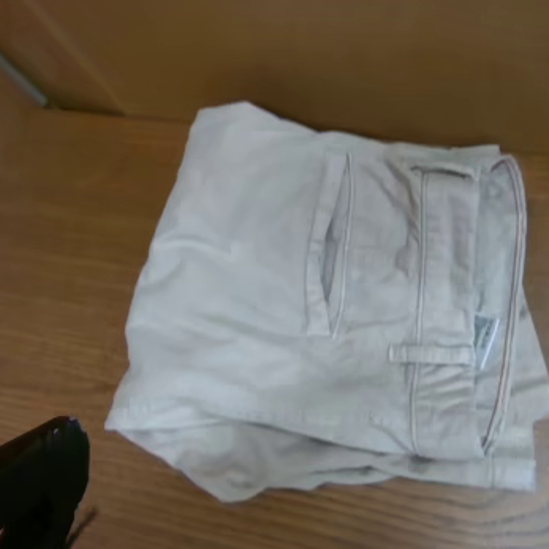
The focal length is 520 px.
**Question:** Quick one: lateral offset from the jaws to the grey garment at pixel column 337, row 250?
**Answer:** Right: 0.4 cm.

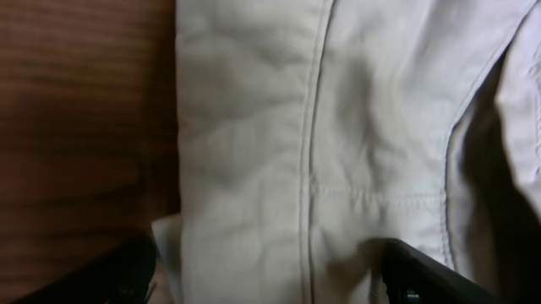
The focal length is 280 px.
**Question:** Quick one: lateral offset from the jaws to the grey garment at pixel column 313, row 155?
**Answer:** Right: 1.4 cm.

